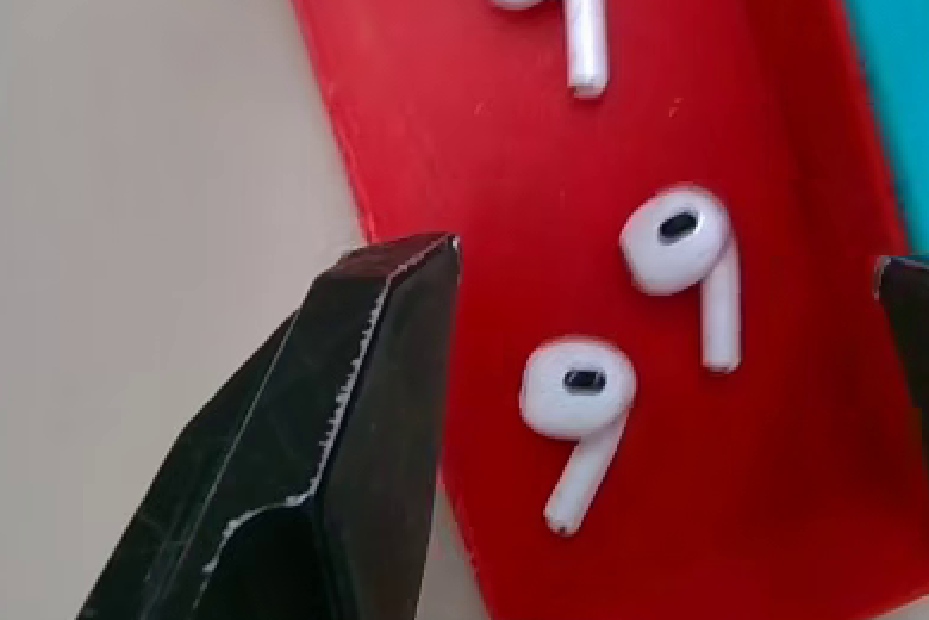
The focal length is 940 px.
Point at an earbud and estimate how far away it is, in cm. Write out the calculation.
Location: (677, 234)
Endpoints: (660, 194), (726, 370)
Apparent size = √((726 - 660)² + (370 - 194)²) = 188 px
Real size ≈ 3.0 cm
Distance from the camera = focal length × real size / apparent size = 940 × 3.0 / 188 = 15.0 cm
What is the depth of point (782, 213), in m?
0.155
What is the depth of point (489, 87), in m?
0.148
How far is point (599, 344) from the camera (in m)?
0.147
